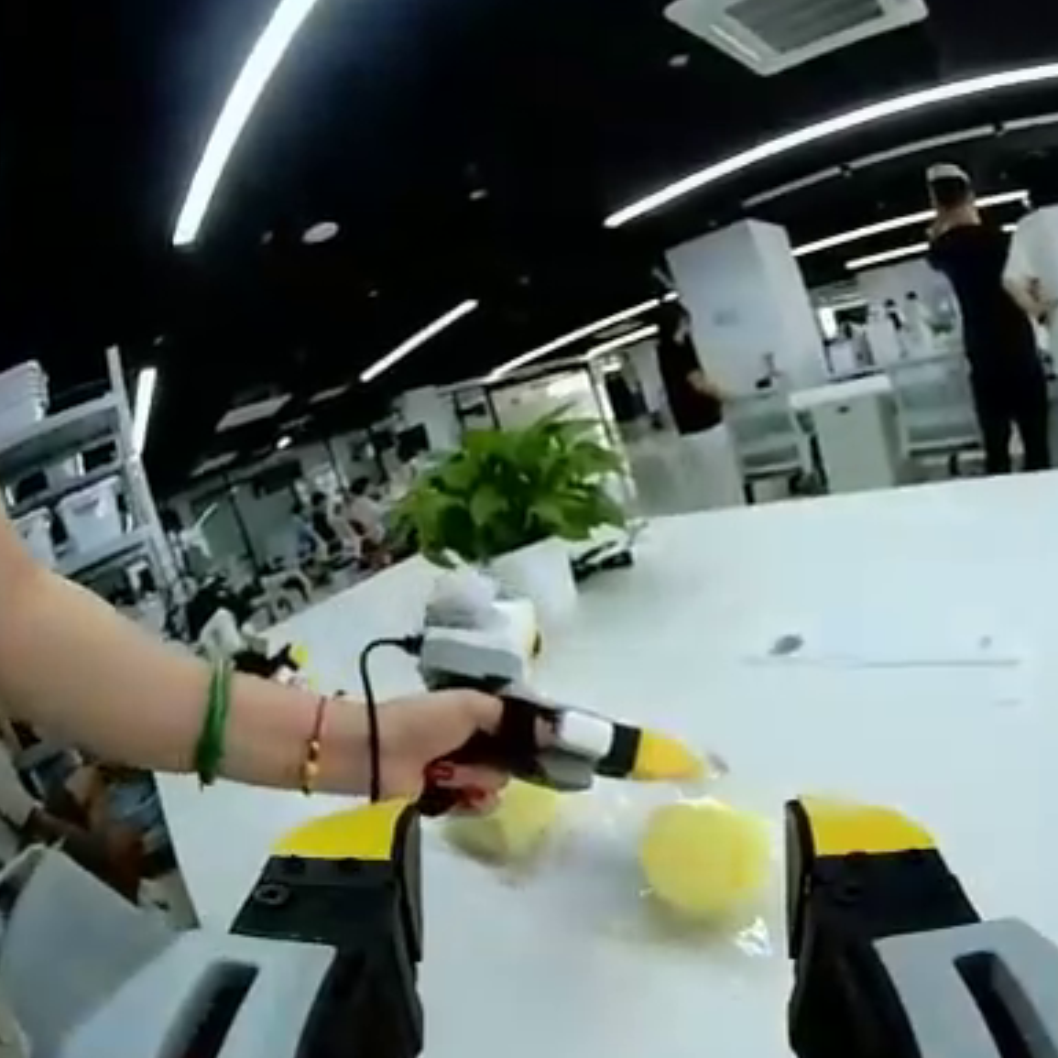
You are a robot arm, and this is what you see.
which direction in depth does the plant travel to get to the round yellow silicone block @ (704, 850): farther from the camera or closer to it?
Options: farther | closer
closer

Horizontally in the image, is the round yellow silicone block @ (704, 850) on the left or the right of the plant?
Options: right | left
right

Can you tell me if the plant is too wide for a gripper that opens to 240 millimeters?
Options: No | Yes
No

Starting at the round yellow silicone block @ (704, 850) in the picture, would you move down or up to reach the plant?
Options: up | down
up

